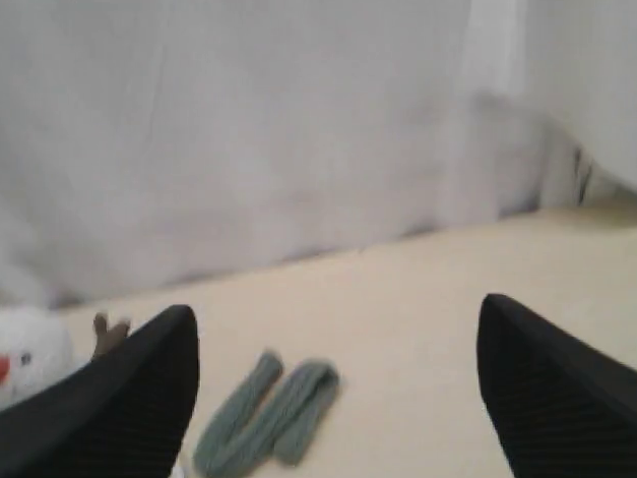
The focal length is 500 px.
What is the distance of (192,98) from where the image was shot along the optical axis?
2.022 feet

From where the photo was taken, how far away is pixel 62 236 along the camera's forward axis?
2.287 feet

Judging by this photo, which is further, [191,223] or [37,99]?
[191,223]

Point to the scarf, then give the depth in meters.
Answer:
(265, 418), 0.530 meters

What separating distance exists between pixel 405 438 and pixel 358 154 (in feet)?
1.227

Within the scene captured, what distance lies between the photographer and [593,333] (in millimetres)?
605

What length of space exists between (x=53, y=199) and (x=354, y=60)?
43.2cm

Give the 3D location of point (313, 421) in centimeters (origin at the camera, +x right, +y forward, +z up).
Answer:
(-0.5, 53.0, -18.9)

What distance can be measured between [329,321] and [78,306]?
39.0cm

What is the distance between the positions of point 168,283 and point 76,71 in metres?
0.330

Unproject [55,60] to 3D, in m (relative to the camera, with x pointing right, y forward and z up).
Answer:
(-0.298, 0.565, 0.202)

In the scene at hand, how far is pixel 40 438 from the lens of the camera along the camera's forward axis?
0.063m

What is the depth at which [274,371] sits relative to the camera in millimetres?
593

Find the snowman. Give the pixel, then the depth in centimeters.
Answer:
(24, 367), 45.9 centimeters

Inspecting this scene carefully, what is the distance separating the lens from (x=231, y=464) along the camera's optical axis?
50.4 cm

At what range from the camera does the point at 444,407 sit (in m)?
0.541

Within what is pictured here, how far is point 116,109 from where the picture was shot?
1.996 ft

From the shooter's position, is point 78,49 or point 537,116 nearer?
point 78,49

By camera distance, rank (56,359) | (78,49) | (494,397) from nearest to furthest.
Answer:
(494,397) < (56,359) < (78,49)
